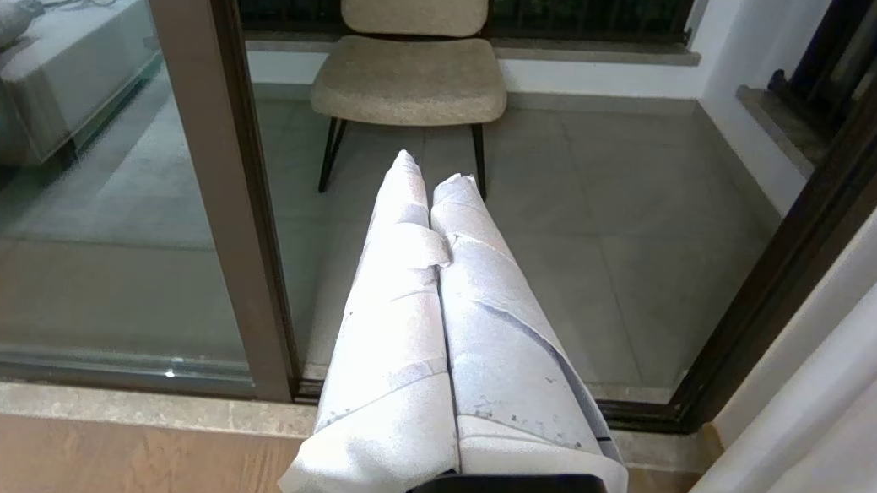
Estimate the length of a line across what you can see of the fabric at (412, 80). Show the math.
Physical size ≈ 62.1 cm
Opposite edges: (316, 78), (504, 83)
Size in the image = √((504 − 316)² + (83 − 78)²) = 188 px
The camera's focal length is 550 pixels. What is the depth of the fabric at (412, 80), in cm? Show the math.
Distance from the camera = focal length × physical size ÷ size in the image = 550 × 62.1 ÷ 188 = 181.7 cm
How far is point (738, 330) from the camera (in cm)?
102.8
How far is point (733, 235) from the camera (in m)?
1.811
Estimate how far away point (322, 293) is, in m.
1.649
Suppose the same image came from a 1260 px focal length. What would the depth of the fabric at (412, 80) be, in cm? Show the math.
Distance from the camera = focal length × physical size ÷ size in the image = 1260 × 62.1 ÷ 188 = 416.2 cm
